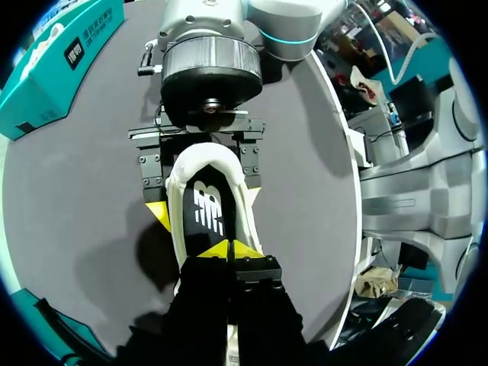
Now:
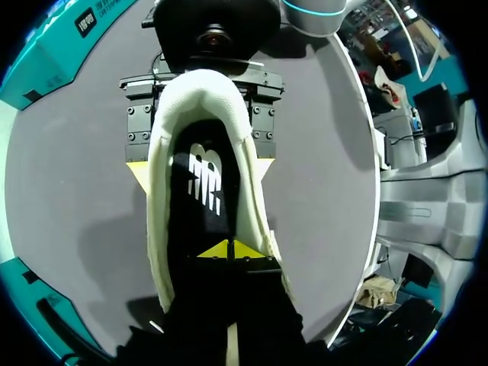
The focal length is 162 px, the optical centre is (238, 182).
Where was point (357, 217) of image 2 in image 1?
[340, 220]
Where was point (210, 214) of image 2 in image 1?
[215, 235]
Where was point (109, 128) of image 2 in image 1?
[110, 165]
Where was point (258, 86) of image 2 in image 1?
[244, 132]
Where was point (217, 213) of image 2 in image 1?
[221, 234]
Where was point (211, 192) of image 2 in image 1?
[214, 218]
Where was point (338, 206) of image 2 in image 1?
[321, 213]
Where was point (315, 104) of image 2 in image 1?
[292, 125]
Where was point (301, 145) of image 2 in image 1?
[282, 165]
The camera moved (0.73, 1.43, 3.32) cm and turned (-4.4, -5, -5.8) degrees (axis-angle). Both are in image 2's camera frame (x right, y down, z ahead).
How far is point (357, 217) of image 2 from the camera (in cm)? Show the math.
In image 1: (340, 220)
Lens distortion: too large to triangulate
Depth by eye ≈ 23.7 cm
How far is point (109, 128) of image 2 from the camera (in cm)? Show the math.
In image 1: (110, 165)
Lens distortion: too large to triangulate
Depth by eye ≈ 14.7 cm
